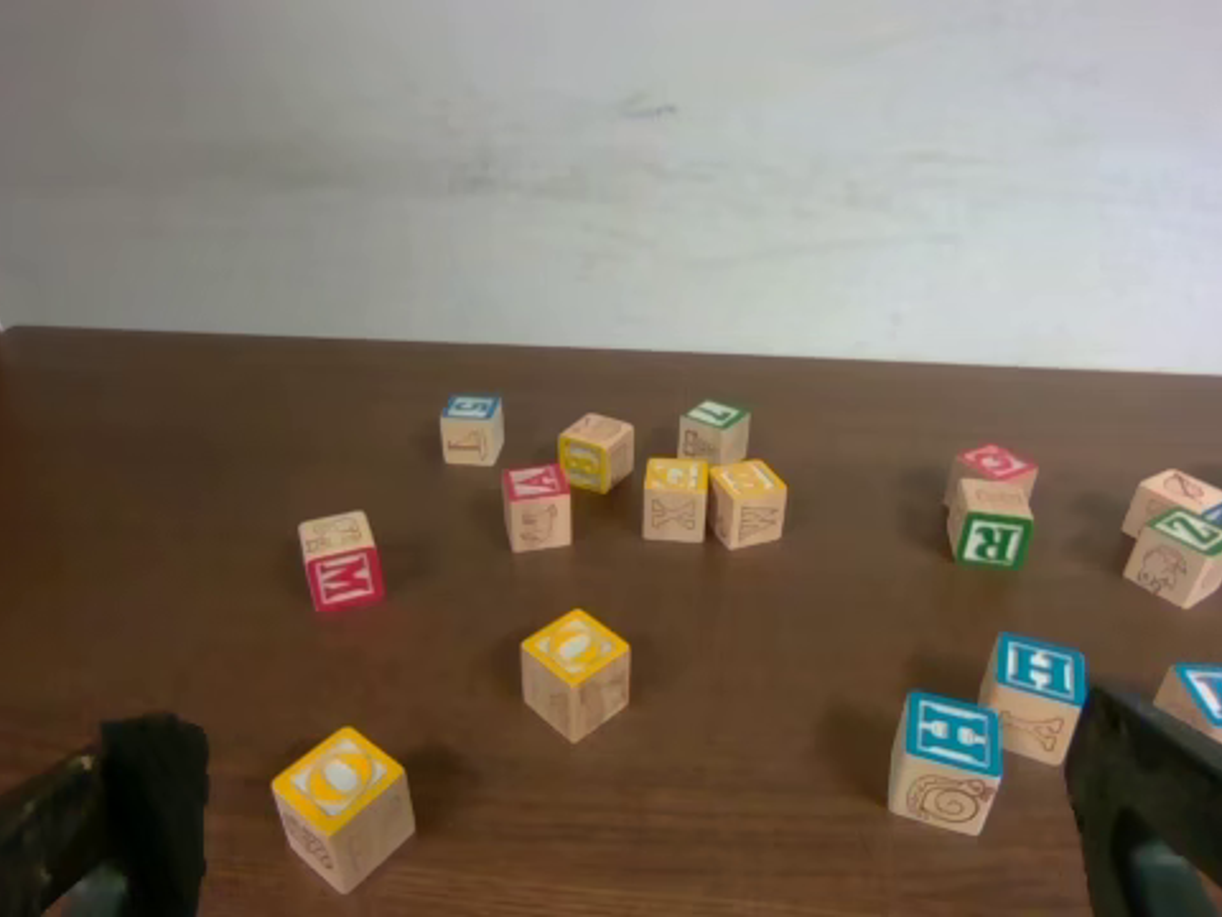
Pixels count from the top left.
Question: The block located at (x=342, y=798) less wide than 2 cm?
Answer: no

